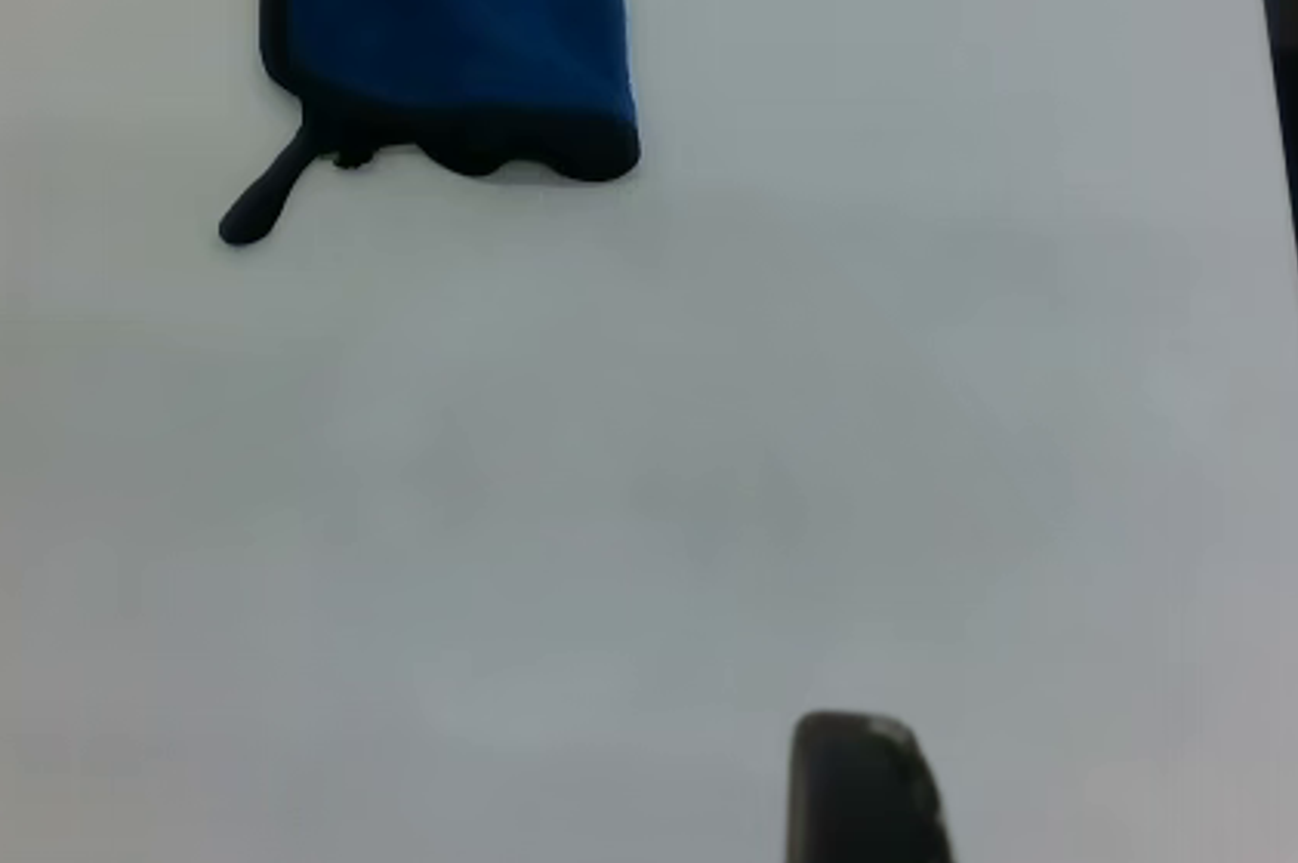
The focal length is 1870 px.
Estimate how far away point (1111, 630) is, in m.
0.503
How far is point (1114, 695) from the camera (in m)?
0.495
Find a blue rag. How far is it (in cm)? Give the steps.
Pixel: (439, 1)
Endpoints: (264, 43), (625, 57)
Span in pixels = sqrt((625 - 264)**2 + (57 - 43)**2) = 361 px
Physical span ~ 11.0 cm
Depth = focal length * physical span / span in pixels = 1870 * 11.0 / 361 = 57.0 cm
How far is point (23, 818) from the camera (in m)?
0.472
